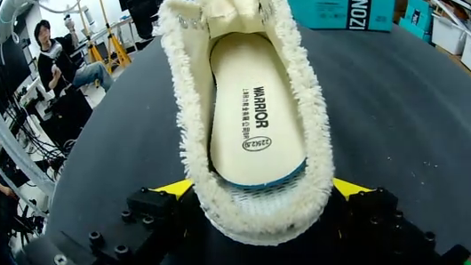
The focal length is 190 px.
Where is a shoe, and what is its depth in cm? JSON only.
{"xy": [252, 122], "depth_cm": 11.0}
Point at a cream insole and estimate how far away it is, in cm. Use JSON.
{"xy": [257, 142], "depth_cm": 10.2}
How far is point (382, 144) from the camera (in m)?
0.124
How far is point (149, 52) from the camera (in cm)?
34.1
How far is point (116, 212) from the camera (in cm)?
9.3
